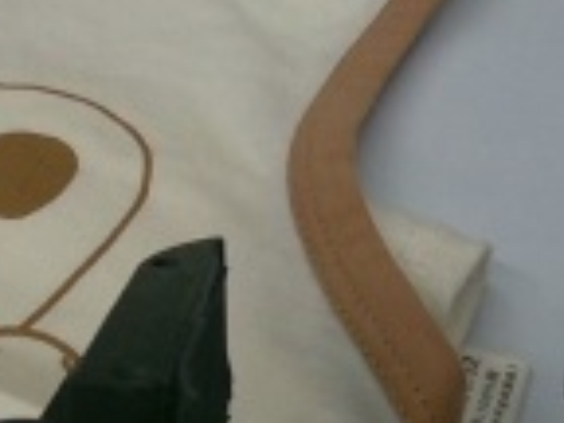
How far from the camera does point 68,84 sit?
0.190 m

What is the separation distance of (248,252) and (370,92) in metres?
0.051

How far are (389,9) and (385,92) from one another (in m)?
0.020

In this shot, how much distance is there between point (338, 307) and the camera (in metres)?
0.125

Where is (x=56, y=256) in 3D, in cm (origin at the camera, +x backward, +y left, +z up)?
(-15.3, 4.0, -0.8)

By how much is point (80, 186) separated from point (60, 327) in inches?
1.28

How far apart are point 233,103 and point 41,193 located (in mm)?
46

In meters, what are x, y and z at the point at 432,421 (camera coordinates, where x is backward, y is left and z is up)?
(-0.121, -0.022, -0.030)

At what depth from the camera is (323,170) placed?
0.150 metres

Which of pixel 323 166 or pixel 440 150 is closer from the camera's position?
pixel 323 166

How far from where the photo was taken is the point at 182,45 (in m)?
0.197

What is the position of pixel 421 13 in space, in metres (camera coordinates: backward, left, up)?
(-0.189, -0.031, 0.044)

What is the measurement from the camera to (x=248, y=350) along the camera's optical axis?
0.128 metres

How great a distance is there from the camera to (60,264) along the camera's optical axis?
0.499 feet

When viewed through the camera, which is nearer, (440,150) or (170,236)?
(170,236)

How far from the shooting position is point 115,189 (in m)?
0.163

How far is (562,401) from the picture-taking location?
140 mm

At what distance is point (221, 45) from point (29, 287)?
2.94 inches

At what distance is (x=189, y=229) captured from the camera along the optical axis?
154 mm

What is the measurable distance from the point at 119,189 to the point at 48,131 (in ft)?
0.072
